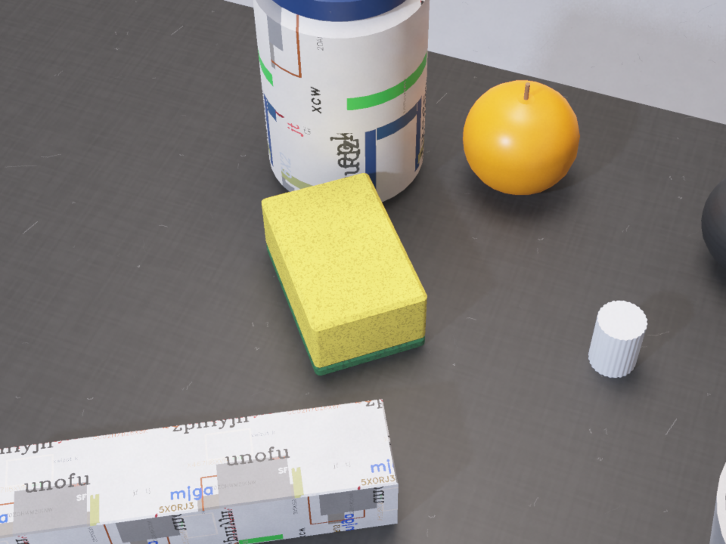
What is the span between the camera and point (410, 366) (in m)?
0.59

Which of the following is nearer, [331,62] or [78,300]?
[331,62]

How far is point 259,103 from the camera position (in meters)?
0.71

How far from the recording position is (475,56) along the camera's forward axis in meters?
1.75

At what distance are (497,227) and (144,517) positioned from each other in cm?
25.3

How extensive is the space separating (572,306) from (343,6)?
0.630 ft

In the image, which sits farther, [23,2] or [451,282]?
[23,2]

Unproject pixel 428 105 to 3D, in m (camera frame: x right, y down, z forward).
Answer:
(0.038, -0.098, 0.703)

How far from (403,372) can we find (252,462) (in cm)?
10.4

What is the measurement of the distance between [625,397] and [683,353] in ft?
0.13

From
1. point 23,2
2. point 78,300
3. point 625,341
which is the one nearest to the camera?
point 625,341

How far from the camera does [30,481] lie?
0.51 metres

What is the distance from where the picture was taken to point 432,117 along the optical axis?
2.286 ft

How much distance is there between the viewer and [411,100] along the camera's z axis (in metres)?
0.61

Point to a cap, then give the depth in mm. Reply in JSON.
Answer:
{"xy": [617, 338], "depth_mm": 558}

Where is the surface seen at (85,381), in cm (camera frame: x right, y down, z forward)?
(-13.5, 5.3, 58.4)

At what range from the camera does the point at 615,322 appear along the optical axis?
22.19 inches

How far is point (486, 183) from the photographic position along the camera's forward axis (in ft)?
2.12
